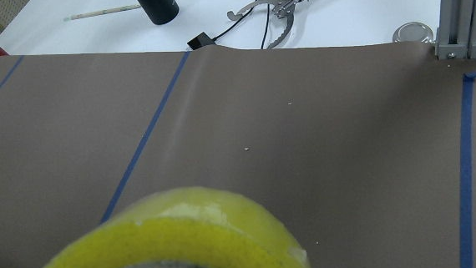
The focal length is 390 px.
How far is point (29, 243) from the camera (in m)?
0.482
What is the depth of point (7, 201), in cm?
53.7
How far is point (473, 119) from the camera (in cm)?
39.8
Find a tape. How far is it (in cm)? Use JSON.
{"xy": [215, 231], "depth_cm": 11.7}
